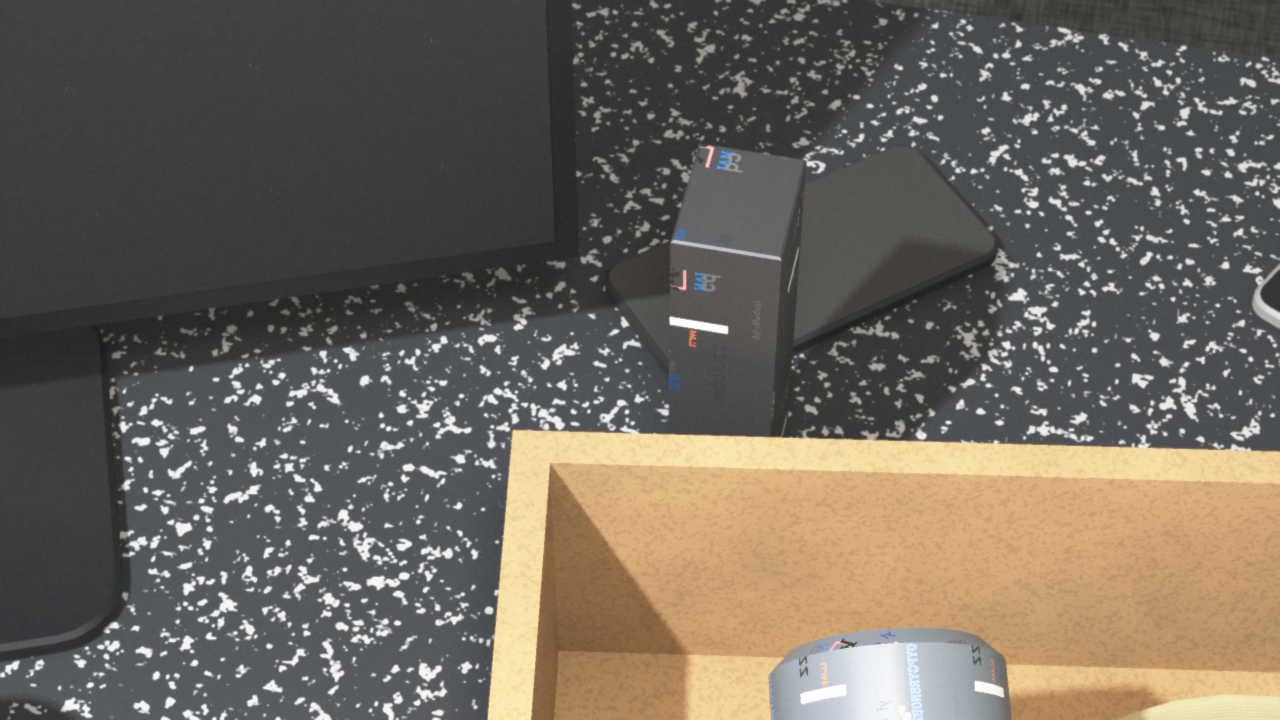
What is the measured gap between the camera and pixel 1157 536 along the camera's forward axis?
0.887 m

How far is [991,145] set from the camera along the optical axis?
113.2 centimetres

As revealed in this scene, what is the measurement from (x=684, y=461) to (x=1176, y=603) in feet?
0.636

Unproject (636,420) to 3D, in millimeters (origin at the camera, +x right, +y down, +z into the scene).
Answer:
(-1, 25, 1032)

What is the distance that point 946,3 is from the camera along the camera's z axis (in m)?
2.094

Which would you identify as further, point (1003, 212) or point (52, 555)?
point (1003, 212)

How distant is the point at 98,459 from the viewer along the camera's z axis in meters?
1.007

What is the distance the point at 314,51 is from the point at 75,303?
0.483 feet

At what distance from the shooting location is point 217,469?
1016 mm

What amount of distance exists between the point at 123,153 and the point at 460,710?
0.240 meters

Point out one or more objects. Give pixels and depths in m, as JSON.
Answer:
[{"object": "box", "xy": [734, 294], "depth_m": 0.851}]

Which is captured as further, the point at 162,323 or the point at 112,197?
the point at 162,323

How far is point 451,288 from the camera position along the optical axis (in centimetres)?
107.8

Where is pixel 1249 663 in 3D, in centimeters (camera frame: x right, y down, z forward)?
(22.8, 11.3, 94.7)

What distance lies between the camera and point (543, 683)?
2.837 feet

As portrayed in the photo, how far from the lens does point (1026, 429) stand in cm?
102.9

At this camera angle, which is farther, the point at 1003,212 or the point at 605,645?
the point at 1003,212

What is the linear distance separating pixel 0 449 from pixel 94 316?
102 millimetres
